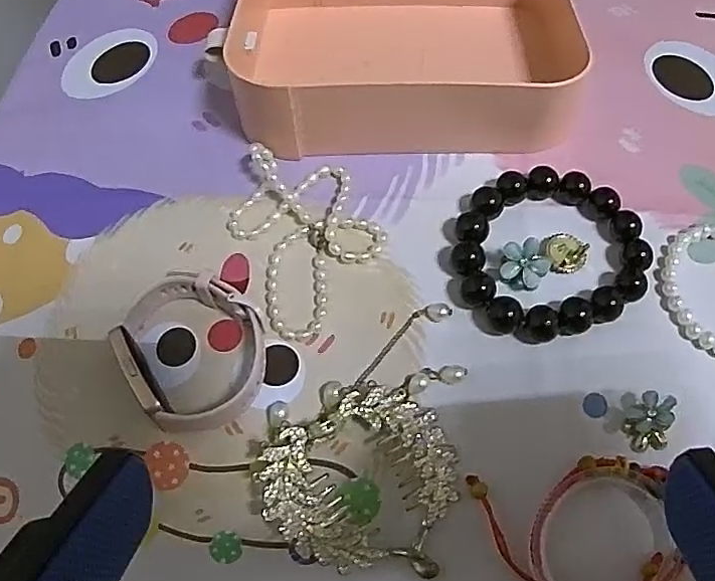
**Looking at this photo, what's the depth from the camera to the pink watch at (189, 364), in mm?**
250 mm.

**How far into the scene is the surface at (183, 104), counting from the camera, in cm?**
32.7 cm.

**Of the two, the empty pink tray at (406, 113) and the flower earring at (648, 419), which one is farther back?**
The empty pink tray.

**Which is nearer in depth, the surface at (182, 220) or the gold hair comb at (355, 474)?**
The gold hair comb at (355, 474).

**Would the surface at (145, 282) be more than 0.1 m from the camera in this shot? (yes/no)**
Yes.

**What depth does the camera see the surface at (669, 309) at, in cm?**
24.8 cm.

